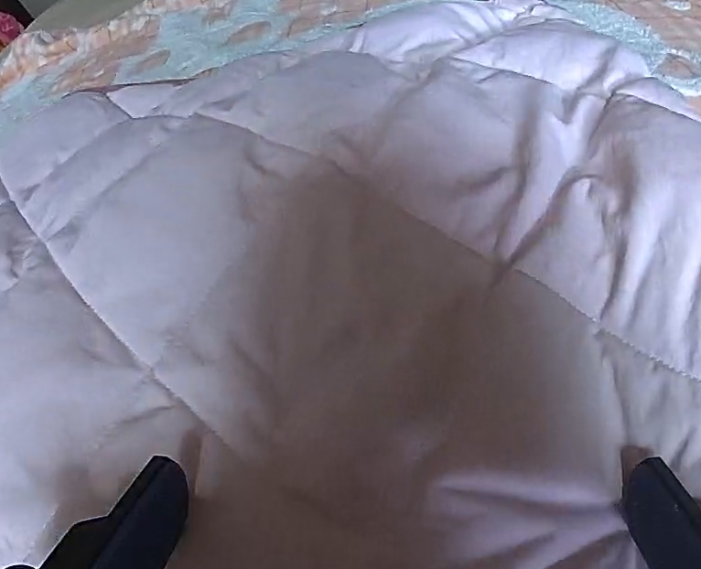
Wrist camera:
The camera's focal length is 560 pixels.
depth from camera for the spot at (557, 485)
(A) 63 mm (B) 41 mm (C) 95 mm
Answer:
C
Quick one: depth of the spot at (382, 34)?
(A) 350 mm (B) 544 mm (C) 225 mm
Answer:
C
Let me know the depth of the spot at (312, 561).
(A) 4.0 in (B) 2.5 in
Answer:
A
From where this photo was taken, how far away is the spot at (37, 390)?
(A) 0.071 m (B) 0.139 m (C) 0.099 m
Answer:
B
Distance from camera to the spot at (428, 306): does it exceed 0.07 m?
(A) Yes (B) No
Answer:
A
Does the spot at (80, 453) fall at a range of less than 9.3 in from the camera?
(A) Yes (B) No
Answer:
A
